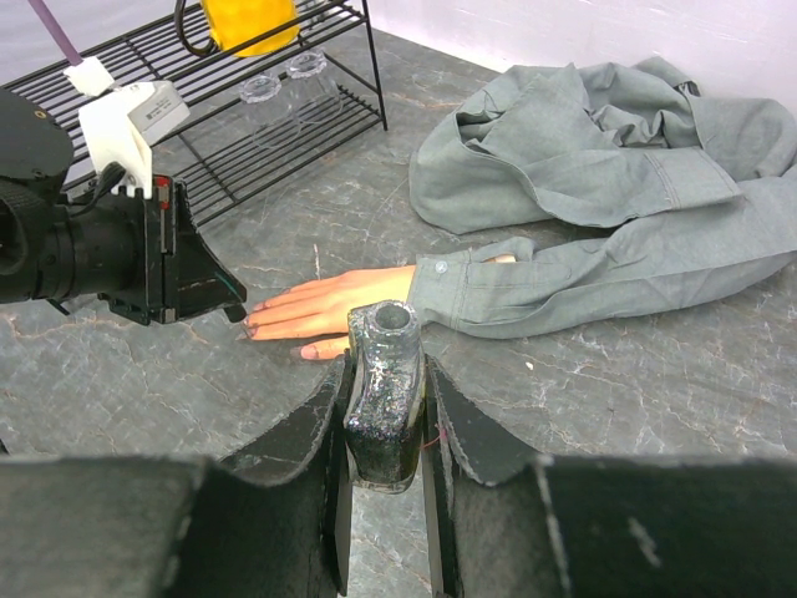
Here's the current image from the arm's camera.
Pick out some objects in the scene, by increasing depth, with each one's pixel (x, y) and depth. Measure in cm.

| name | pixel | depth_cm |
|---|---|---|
| gray shirt | [697, 194] | 41.8 |
| mannequin hand | [314, 308] | 44.4 |
| clear drinking glass | [270, 116] | 59.4 |
| clear drinking glass | [316, 97] | 61.3 |

